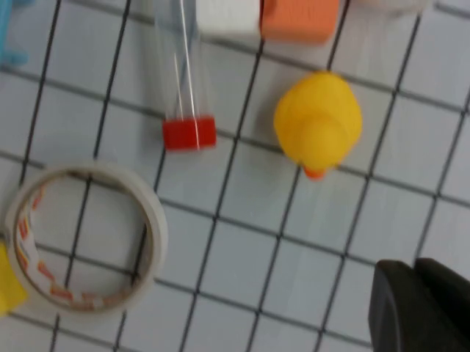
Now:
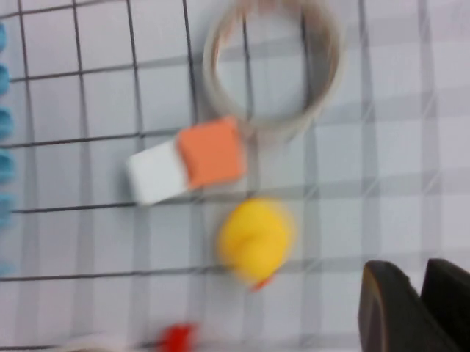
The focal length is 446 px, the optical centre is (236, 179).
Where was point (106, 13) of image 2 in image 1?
out of view
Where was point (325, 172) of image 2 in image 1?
[430, 69]
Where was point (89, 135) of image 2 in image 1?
out of view
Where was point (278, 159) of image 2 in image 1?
[380, 34]
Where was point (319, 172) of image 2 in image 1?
[423, 67]
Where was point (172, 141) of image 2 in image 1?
out of view
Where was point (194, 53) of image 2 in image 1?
out of view
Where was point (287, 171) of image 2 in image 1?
[385, 53]
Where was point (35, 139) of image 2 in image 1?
out of view
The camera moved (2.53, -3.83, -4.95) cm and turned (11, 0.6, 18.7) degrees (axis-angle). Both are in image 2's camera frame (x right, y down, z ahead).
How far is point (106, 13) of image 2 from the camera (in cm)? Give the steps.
In image 1: out of view, so can't triangulate
Depth: about 32.4 cm
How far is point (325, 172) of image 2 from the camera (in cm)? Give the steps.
In image 1: (430, 69)
Lens distortion: small
Without the rotation = (430, 69) rotated by (-11, -0.6, -18.7) degrees = (387, 103)
Disparity in y = 103 - 172 = -69 px
Pixels from centre = 103 - 179 = -76 px
Depth = (focal length * move down - pixels from centre * move ahead) / disparity = (446 * (-3.83) - (-76) * (-4.95)) / (-69) = (-1708.18 - 376.2) / (-69) = -2084.38 / (-69) = 30.2 cm
